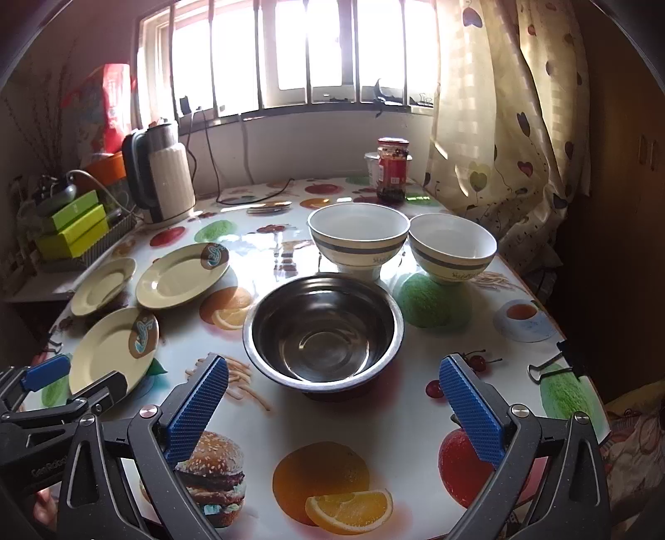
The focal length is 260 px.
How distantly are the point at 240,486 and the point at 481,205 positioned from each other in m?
0.69

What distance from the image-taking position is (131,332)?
23.2 centimetres

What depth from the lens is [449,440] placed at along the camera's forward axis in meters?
0.14

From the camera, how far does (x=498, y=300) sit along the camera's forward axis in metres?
0.26

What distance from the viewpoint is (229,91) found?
0.55 m

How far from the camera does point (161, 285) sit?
296mm

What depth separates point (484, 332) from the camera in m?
0.23

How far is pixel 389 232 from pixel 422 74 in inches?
25.94

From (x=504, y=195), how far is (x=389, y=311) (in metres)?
0.54

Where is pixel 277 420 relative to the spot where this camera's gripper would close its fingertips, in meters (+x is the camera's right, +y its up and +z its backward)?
(-0.042, -0.069, -0.040)

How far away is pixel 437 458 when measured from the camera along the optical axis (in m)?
0.14

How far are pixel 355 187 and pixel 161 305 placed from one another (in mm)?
518

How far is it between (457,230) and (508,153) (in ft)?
1.51

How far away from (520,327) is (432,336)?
0.11 metres

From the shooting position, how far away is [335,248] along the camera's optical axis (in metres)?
0.24

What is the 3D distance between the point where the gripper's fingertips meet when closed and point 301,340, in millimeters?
105

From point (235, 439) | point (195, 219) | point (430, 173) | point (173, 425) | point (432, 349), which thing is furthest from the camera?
point (430, 173)

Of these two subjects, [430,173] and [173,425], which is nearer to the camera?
[173,425]

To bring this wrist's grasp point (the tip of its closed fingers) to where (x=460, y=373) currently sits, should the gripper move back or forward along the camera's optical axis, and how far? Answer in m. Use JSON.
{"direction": "back", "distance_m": 0.041}

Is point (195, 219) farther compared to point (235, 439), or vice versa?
point (195, 219)

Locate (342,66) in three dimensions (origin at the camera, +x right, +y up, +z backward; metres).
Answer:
(0.033, 0.675, -0.587)

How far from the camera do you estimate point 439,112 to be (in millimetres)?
519

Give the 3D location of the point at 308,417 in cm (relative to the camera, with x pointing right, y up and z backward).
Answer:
(-1.8, -10.2, -17.2)

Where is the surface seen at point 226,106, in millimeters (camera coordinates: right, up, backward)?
(-315, 521, -582)

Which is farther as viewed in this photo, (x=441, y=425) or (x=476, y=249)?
(x=476, y=249)

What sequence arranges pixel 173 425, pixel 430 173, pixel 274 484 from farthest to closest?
pixel 430 173 > pixel 274 484 > pixel 173 425

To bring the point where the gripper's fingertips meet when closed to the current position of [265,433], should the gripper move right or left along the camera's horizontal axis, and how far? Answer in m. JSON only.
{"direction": "left", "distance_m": 0.050}
